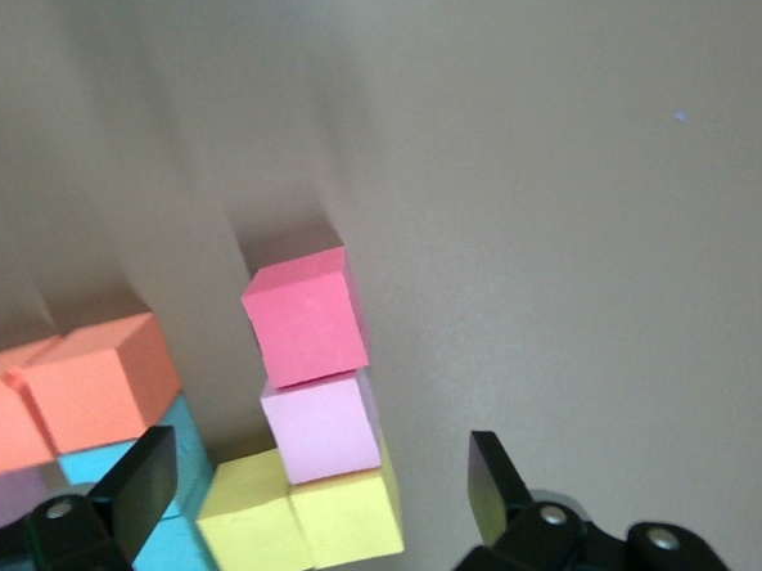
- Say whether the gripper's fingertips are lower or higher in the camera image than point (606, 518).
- In the camera image, the gripper's fingertips appear higher than point (606, 518).
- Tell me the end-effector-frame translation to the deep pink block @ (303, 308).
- Measured from the fingertips in gripper coordinates, the deep pink block @ (303, 308) lies 0.7 inches left, 1.2 inches up and 4.6 inches forward.
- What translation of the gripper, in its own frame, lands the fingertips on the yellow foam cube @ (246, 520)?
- The gripper should go 2.3 inches left, 4.4 inches down and 5.6 inches forward.
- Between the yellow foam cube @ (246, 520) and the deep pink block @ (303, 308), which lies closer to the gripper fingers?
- It's the deep pink block that's closer.
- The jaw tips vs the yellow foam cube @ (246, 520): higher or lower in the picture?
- In the picture, the jaw tips appear higher than the yellow foam cube @ (246, 520).
